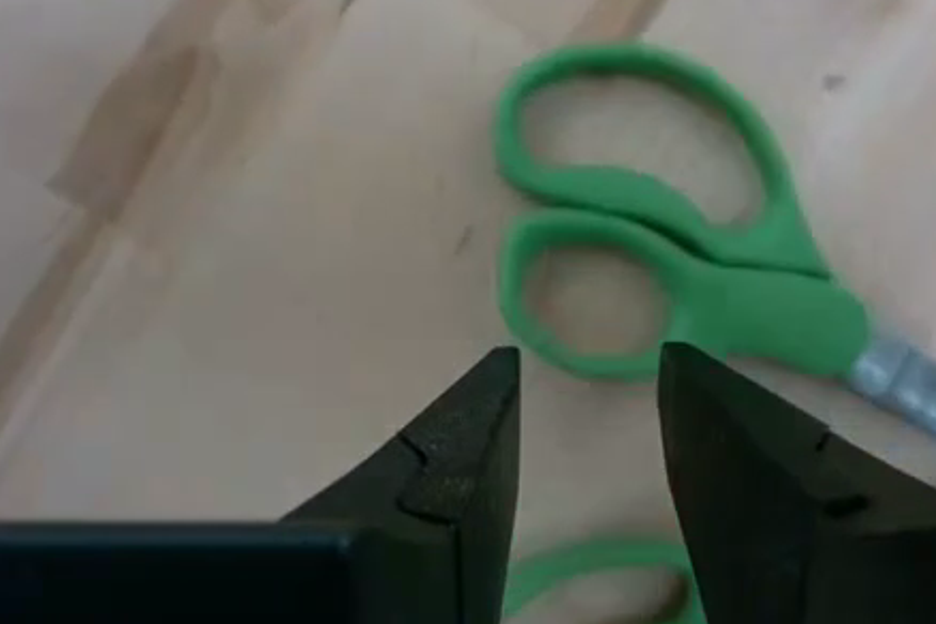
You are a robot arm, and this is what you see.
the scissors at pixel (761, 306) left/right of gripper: right
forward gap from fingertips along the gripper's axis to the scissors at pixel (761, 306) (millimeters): 17
